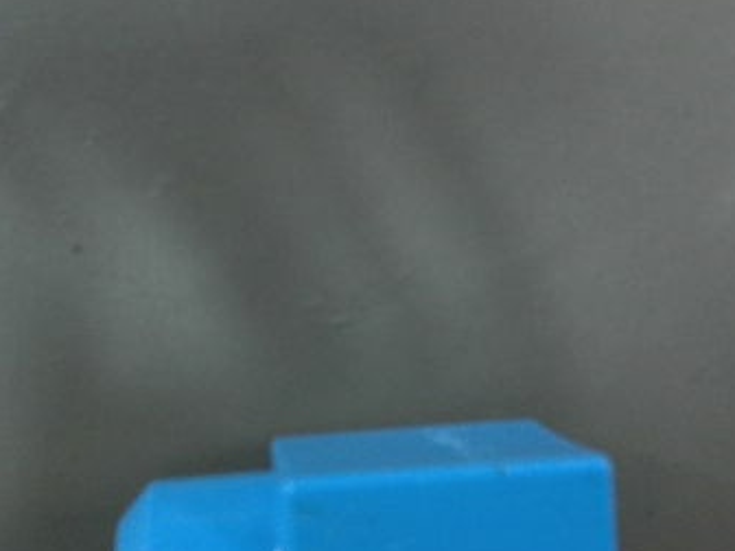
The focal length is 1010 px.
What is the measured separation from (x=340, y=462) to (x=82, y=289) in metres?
0.04

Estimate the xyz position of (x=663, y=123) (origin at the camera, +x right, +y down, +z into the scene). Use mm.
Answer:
(43, -22, 152)

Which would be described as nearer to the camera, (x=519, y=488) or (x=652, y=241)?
(x=519, y=488)

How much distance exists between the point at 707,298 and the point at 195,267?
0.07 meters

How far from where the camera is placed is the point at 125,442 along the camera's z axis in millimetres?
138

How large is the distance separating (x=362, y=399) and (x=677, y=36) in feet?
0.23

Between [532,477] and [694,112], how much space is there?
0.07 m

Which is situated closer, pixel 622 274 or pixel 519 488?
pixel 519 488

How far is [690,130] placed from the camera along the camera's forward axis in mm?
152

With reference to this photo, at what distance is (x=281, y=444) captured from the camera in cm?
13.6

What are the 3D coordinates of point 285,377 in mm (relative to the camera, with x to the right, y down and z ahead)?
(-12, 14, 142)

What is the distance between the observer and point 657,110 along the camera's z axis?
0.496ft

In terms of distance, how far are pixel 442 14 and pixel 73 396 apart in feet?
0.24

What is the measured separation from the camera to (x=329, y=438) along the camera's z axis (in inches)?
5.50

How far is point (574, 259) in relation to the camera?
15.0 centimetres

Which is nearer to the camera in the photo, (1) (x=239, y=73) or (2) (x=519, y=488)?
(2) (x=519, y=488)

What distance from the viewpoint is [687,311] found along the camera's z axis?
153 mm

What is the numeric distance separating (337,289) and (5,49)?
2.21 inches

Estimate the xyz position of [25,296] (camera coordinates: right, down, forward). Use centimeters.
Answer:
(-4.7, 0.3, 13.6)

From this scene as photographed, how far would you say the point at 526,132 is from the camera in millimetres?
148

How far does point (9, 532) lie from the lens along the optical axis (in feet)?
0.45
